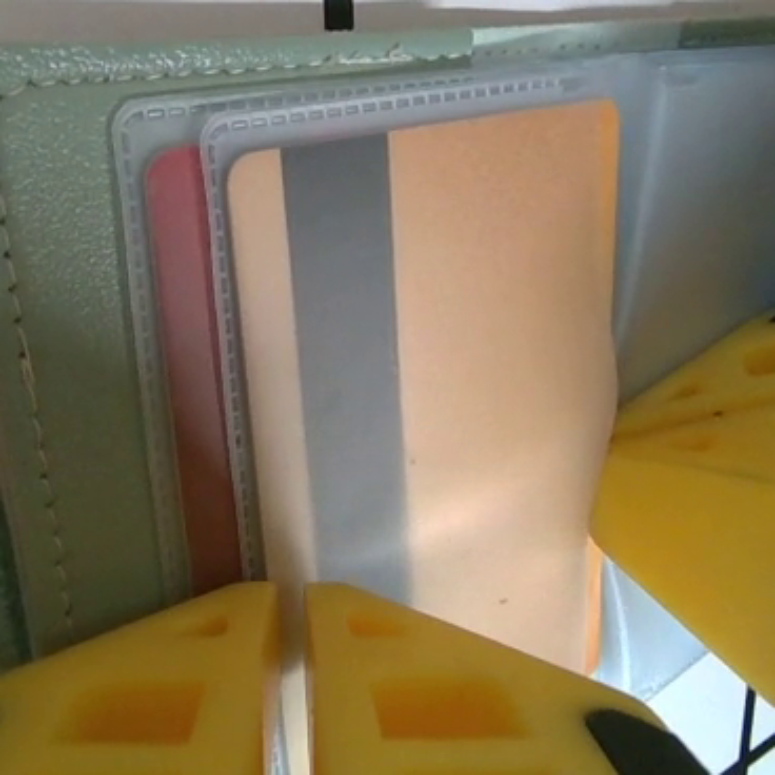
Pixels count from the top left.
Suppose I mirror this picture across its horizontal axis. Would the card holder located at (41, 335) then appear on the left or right?
Answer:
Left.
If I poke the left side of the red card located at (180, 354), as seen in the image, does it move closer to the tan card located at (493, 354)?
Answer:
Yes.
Which would be the incorrect pick if the instruction was 'take the one on the right in this view', the red card located at (180, 354) or the tan card located at (493, 354)?
Answer:
The red card.
